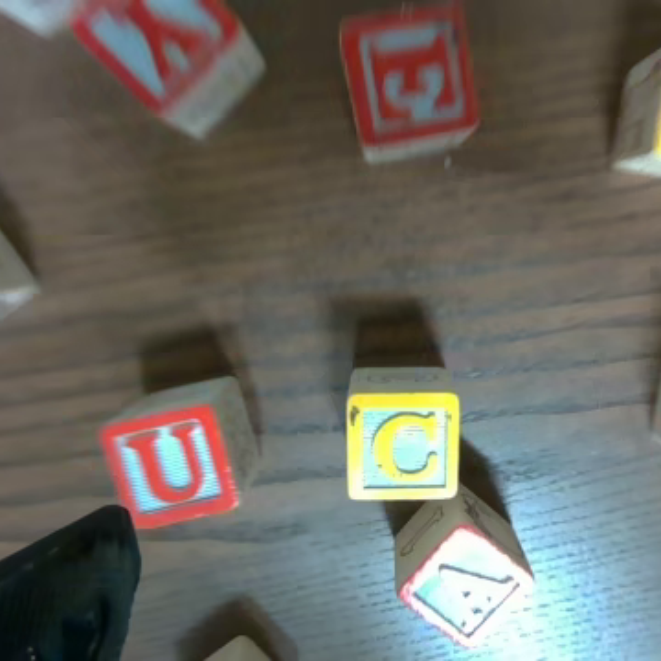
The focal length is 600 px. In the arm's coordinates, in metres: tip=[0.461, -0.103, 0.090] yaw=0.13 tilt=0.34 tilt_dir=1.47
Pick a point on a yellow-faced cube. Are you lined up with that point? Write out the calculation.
Yellow-faced cube: pixel (404, 403)
Spot straight below the gripper: (396, 426)
Error right in the image: about 0.002 m
Error up in the image: about 0.006 m
Image right, in the arm's axes = (cos(yaw), sin(yaw)) = (cos(0.13), sin(0.13)) = (0.992, 0.130)
Image up, in the arm's axes = (-sin(yaw), cos(yaw)) = (-0.130, 0.992)
Move = error right * image right + error up * image up = 0.002 * (0.992, 0.130) + 0.006 * (-0.130, 0.992) = (0.001, 0.006) m
New position = tip + move = (0.461, -0.103) + (0.001, 0.006) = (0.462, -0.097) m
Distance to move = sqrt(0.001^2 + 0.006^2) = 0.006 m
Lined up (within 0.02 m)? 0.006 < 0.02, so yes
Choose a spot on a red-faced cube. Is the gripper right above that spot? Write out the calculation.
Red-faced cube: pixel (404, 46)
Spot straight below the gripper: (396, 426)
Error right in the image: about 0.001 m
Error up in the image: about 0.095 m
Image right, in the arm's axes = (cos(yaw), sin(yaw)) = (cos(0.13), sin(0.13)) = (0.992, 0.130)
Image up, in the arm's axes = (-sin(yaw), cos(yaw)) = (-0.130, 0.992)
Move = error right * image right + error up * image up = 0.001 * (0.992, 0.130) + 0.095 * (-0.130, 0.992) = (-0.011, 0.094) m
New position = tip + move = (0.461, -0.103) + (-0.011, 0.094) = (0.450, -0.009) m
Distance to move = sqrt((-0.011)^2 + 0.094^2) = 0.095 m
Lined up (within 0.02 m)? 0.095 >= 0.02, so no
